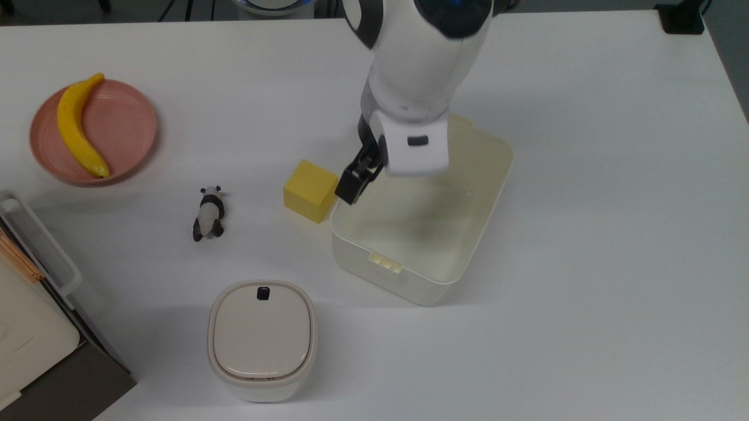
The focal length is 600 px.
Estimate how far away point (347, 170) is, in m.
0.689
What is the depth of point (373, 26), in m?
0.541
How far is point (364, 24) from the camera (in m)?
0.548
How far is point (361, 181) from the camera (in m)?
0.687
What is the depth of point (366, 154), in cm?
68.9
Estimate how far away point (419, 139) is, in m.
0.595
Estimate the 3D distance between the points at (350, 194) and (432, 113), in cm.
16.8
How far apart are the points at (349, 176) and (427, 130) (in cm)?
12.6
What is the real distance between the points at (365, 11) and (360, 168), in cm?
19.8
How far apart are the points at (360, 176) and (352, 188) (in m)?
0.023
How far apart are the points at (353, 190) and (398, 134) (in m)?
0.129
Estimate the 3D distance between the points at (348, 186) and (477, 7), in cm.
27.5
